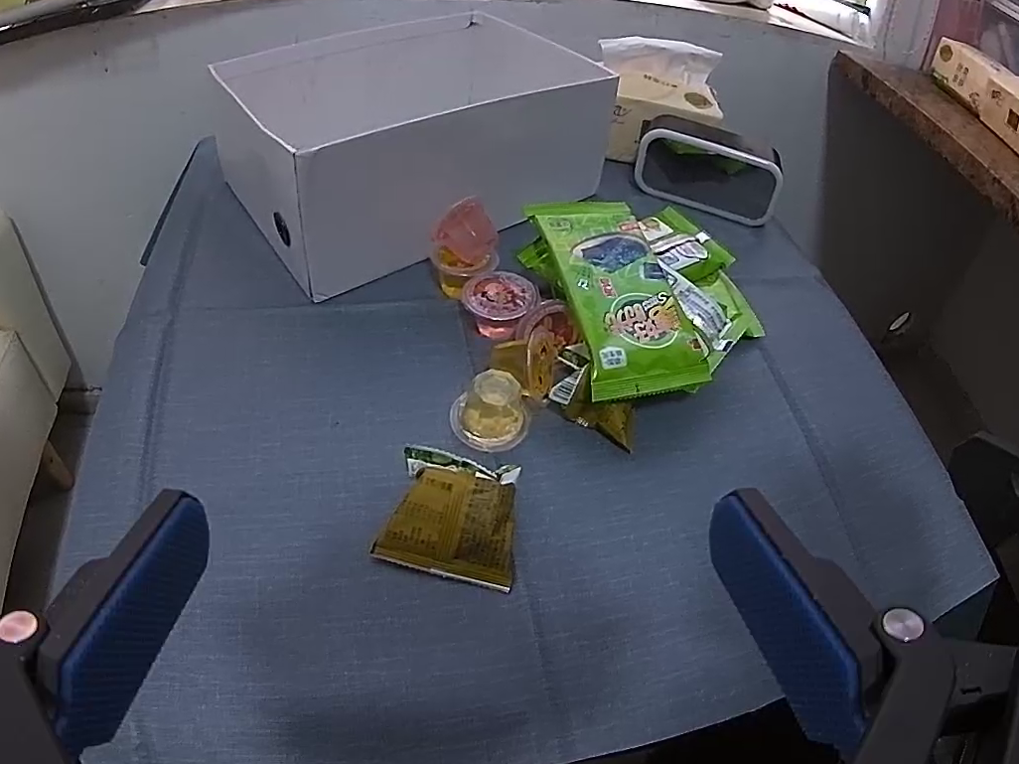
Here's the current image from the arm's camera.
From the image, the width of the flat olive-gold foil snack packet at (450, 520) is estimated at 0.059 metres.
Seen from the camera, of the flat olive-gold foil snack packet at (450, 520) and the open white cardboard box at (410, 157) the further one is the open white cardboard box.
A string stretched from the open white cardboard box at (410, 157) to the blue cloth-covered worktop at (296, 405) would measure 0.177 metres.
